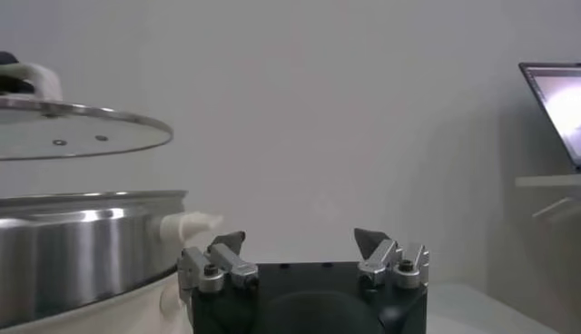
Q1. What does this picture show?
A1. It shows a robot gripper near a metal pot whose glass lid is raised above it, against a plain wall.

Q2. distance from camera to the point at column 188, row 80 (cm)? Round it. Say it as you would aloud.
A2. Sixty-three centimetres.

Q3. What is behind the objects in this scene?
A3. A plain light grey wall

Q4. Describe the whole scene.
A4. A shiny metal pot with a pale handle sits at the left, with a glass lid held above it. A black gripper with two metal-jointed fingers reaches in from the bottom, in front of a plain light grey wall. At the right edge there is part of a dark-framed screen or panel with a bright area, above a pale ledge.

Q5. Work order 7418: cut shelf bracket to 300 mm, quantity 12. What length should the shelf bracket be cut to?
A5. 300 mm

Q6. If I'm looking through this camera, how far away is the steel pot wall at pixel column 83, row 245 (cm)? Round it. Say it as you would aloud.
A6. Nineteen centimetres.

